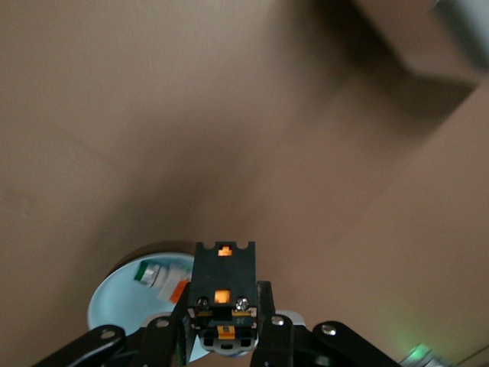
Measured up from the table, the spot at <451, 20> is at 5.9 inches.
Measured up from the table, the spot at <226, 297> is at 9.0 inches.
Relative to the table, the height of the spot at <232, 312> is 9.2 inches.
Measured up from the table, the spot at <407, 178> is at 0.0 inches.
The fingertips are 7.7 inches off the table.
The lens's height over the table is 12.9 inches.
